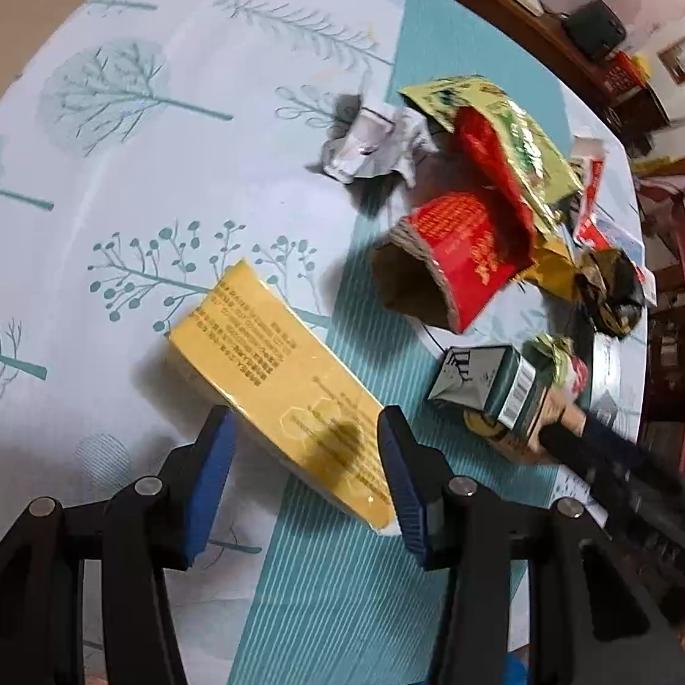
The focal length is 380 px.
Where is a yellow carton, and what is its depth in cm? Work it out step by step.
Location: (241, 338)
Opposite edges: (269, 441), (347, 368)
Span in pixels = √((347 − 269)² + (441 − 368)²) = 107 px
Actual span ≈ 4.3 cm
Depth = focal length × actual span / span in pixels = 380 × 4.3 / 107 = 15.3 cm
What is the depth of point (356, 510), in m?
0.141
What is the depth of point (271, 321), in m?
0.145
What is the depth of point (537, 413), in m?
0.172
